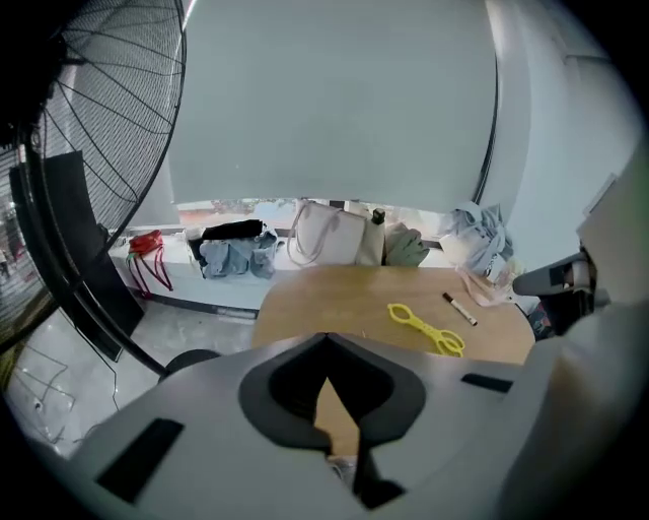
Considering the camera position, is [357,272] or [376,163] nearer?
[357,272]

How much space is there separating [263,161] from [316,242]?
1.362ft

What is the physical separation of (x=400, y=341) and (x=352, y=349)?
0.302 m

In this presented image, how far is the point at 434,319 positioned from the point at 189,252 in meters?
0.954

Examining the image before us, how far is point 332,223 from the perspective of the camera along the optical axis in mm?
531

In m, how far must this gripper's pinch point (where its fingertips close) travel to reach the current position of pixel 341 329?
0.242

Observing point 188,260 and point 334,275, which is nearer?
point 334,275

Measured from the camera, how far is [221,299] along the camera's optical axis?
70.9cm

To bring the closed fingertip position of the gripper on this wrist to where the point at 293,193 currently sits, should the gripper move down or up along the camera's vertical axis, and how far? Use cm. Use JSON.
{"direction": "up", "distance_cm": 34.2}

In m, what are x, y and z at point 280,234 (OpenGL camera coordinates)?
(-0.239, 0.132, -0.814)

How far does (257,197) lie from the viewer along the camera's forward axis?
2.071ft

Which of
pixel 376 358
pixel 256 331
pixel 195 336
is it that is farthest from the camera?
pixel 195 336

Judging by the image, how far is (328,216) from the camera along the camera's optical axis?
531 mm

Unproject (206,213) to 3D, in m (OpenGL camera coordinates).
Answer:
(-0.892, 0.337, -0.971)

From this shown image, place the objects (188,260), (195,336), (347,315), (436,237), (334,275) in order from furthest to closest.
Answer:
(436,237) → (195,336) → (188,260) → (334,275) → (347,315)

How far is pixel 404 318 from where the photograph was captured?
14.02 inches

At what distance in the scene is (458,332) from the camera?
310 mm

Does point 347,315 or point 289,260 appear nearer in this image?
point 347,315

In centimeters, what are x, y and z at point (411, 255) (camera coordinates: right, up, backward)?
(33.5, 1.1, -54.4)

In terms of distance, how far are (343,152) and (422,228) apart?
76.4 centimetres

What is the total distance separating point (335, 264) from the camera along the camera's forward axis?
0.552 meters

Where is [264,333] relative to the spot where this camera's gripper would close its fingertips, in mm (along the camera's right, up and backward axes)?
(-137, -109, -188)

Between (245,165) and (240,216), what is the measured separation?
0.499 m

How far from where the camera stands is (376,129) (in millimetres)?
526

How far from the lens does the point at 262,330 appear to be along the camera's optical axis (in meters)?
0.304

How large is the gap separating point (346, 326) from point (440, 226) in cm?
89.6

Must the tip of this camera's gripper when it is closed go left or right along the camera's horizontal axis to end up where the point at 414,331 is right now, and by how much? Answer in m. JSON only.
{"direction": "right", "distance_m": 0.213}
